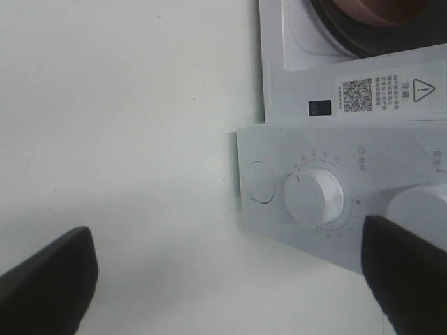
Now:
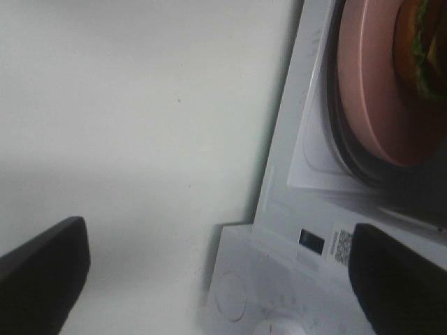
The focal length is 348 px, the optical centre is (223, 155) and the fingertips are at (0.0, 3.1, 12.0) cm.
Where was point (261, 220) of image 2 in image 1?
[271, 114]
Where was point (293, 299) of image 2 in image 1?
[313, 151]
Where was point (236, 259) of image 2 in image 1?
[256, 150]
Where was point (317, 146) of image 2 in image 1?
[306, 31]
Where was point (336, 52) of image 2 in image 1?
out of view
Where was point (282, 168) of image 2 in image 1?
[277, 56]
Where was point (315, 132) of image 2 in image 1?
[300, 18]
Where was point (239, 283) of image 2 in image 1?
[264, 166]
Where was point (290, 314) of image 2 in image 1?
[312, 165]
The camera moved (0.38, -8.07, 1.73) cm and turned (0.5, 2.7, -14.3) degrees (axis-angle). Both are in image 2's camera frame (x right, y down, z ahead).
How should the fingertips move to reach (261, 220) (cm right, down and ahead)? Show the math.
In image 1: (271, 114)
Lens distortion: small
With the camera's turn undone = (271, 114) rotated by (-0.5, -2.7, 14.3) degrees = (263, 128)
Parallax in y = 128 − 220 = -92 px
Pixels from centre = 128 − 155 = -27 px
Depth = (focal length × move down − pixels from centre × move ahead) / parallax = (348 × (-8.07) − (-27) × 1.73) / (-92) = (-2808.36 − (-46.71)) / (-92) = -2761.65 / (-92) = 30.0 cm
Right of the camera = (x − centre x) × depth / focal length = (261 − 223) × 30.0 / 348 = 3.3 cm
Down from the camera = (y − centre y) × depth / focal length = (220 − 155) × 30.0 / 348 = 5.6 cm
Offset = (right, down, depth) − fingertips = (3.3, 5.6, 30.0) − (0.0, 3.1, 12.0) = (3.3, 2.5, 18.0) cm
Would closing now pinch that exact spot? no
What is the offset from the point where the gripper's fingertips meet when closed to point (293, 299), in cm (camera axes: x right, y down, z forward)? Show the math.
In image 1: (313, 151)
Lens distortion: small
With the camera's turn undone = (313, 151) rotated by (-0.5, -2.7, 14.3) degrees = (294, 174)
Parallax in y = 174 − 299 = -125 px
Pixels from centre = 174 − 155 = 19 px
Depth = (focal length × move down − pixels from centre × move ahead) / parallax = (348 × (-8.07) − 19 × 1.73) / (-125) = (-2808.36 − 32.87) / (-125) = -2841.23 / (-125) = 22.7 cm
Right of the camera = (x − centre x) × depth / focal length = (293 − 223) × 22.7 / 348 = 4.6 cm
Down from the camera = (y − centre y) × depth / focal length = (299 − 155) × 22.7 / 348 = 9.4 cm
Offset = (right, down, depth) − fingertips = (4.6, 9.4, 22.7) − (0.0, 3.1, 12.0) = (4.6, 6.3, 10.7) cm
Would closing now pinch that exact spot? no
